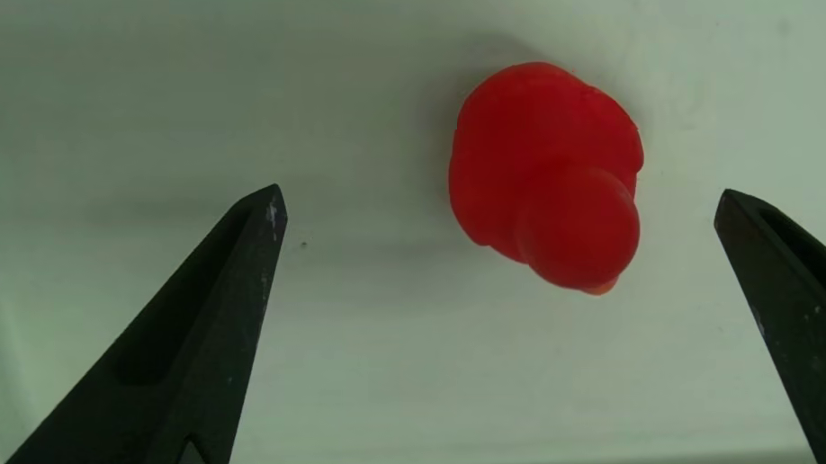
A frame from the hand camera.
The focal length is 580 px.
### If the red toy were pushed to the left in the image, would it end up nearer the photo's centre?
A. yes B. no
A

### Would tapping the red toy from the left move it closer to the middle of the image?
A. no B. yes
A

